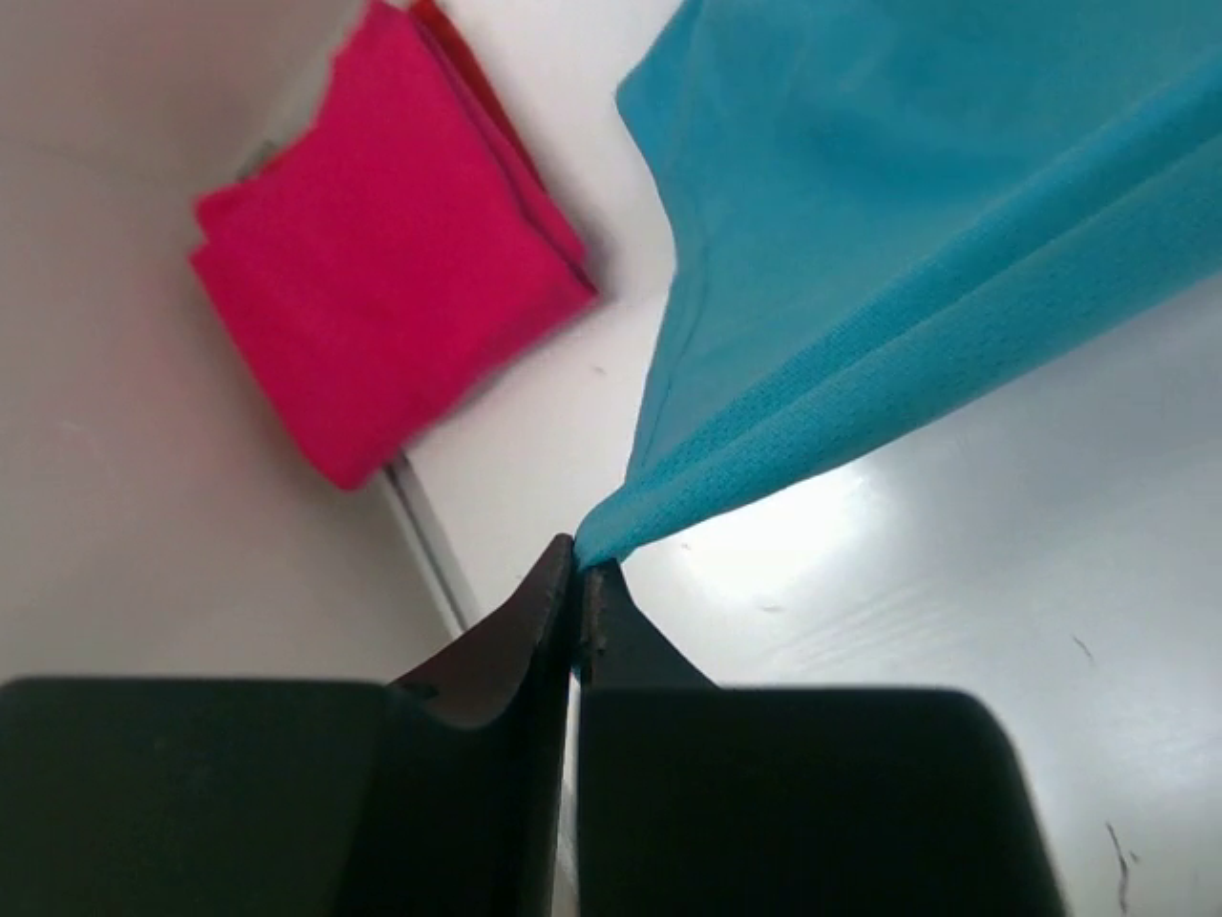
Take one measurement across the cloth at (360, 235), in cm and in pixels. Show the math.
Physical span ≈ 19.0 cm
Endpoints: (292, 148), (476, 382)
Span in pixels = √((476 - 292)² + (382 - 148)²) = 298 px
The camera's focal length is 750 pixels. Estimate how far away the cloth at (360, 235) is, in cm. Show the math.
Distance from the camera = focal length · physical span / span in pixels = 750 · 19.0 / 298 = 47.8 cm
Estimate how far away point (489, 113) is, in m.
0.45
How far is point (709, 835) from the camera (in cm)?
3.0
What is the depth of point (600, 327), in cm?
44.6
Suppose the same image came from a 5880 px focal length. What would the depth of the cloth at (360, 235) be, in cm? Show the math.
Distance from the camera = focal length · physical span / span in pixels = 5880 · 19.0 / 298 = 374.9 cm
